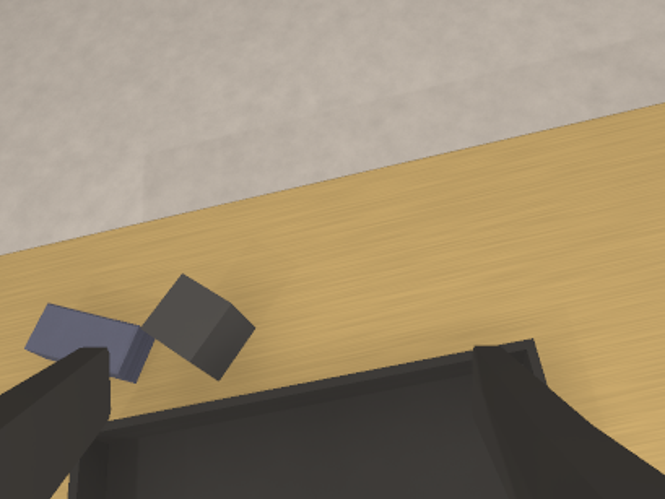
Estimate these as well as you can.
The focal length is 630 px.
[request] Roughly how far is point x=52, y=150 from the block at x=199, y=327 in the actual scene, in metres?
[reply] Around 1.53 meters.
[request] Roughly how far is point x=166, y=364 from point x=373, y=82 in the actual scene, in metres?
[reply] Around 1.30 meters.
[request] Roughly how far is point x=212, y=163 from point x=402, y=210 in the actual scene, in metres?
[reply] Around 1.23 meters.
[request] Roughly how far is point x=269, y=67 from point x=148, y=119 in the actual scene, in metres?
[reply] Around 0.34 meters.
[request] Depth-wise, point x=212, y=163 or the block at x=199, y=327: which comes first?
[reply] The block at x=199, y=327.
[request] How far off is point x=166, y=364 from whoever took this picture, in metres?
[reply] Around 0.37 meters.
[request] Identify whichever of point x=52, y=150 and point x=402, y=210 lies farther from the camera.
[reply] Point x=52, y=150.
